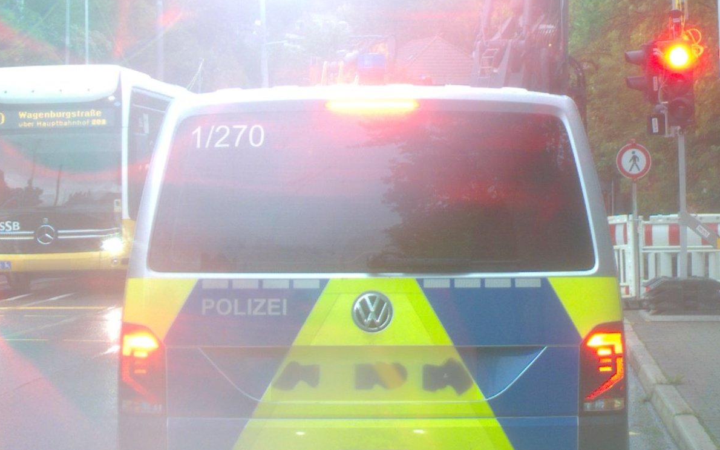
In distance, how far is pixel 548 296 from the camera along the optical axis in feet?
23.0

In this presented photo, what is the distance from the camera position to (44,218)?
3094 centimetres

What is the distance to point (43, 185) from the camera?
111 ft

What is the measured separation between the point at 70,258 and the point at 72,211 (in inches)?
27.2

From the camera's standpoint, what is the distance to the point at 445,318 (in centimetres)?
700

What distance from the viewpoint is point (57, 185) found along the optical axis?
33.8m

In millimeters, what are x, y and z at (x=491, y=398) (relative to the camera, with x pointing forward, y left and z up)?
(7010, -444, -582)

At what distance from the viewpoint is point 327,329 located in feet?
23.0

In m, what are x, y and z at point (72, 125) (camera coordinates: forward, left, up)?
(31.15, 4.31, 1.48)

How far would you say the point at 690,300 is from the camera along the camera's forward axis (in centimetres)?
2217

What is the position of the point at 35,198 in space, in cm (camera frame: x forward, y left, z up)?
(3213, 502, 41)

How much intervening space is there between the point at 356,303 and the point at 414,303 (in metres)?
0.20

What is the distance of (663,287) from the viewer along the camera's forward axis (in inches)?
886

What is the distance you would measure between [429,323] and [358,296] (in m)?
0.26

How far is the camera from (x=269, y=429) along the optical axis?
22.9 ft
